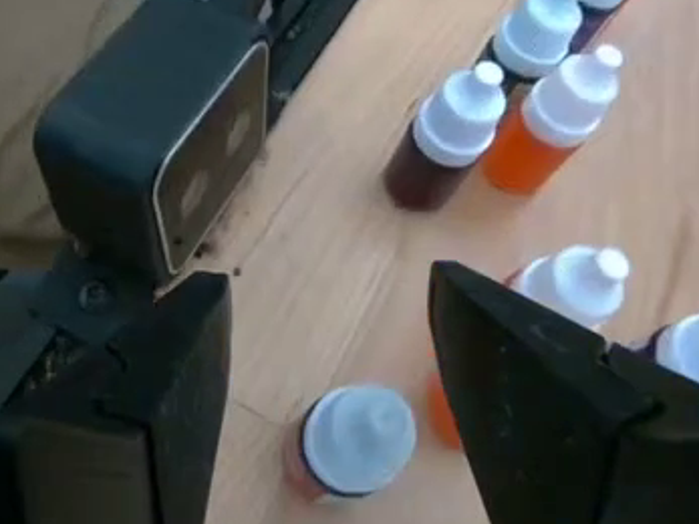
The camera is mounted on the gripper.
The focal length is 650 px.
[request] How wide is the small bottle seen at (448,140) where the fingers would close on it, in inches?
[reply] The width of the small bottle seen at (448,140) is 0.7 in.
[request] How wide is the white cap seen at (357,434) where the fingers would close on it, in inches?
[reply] The width of the white cap seen at (357,434) is 0.8 in.
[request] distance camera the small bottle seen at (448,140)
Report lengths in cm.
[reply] The small bottle seen at (448,140) is at a depth of 14.5 cm.
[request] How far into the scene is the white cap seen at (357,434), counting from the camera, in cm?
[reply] The camera sees the white cap seen at (357,434) at a depth of 10.5 cm.
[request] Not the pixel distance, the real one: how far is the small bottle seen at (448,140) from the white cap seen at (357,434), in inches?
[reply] The vector from the small bottle seen at (448,140) to the white cap seen at (357,434) has a length of 2.7 in.
